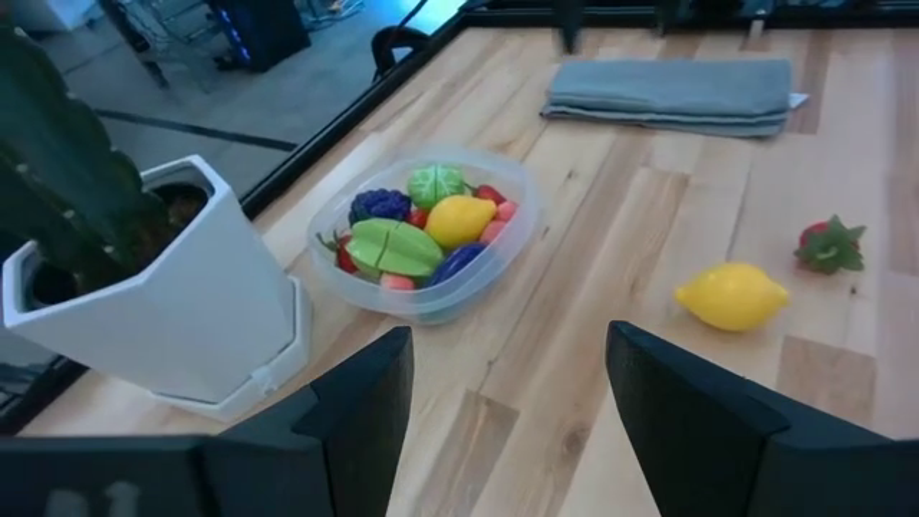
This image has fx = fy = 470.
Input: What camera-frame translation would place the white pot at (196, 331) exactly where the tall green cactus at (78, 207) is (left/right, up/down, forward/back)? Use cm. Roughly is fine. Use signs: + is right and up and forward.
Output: -4, +7, -4
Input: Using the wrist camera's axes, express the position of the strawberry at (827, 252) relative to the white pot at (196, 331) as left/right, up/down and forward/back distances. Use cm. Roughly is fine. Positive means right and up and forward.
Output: +41, +5, +3
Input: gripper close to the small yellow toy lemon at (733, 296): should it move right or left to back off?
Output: left
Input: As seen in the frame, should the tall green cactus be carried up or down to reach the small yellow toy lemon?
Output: down
